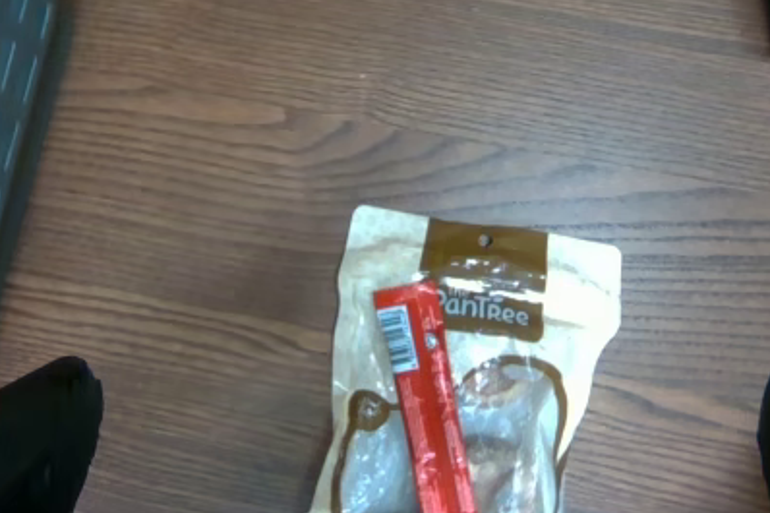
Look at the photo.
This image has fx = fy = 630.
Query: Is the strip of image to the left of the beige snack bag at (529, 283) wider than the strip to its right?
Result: yes
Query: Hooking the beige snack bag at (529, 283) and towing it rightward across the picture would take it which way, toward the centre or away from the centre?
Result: away from the centre
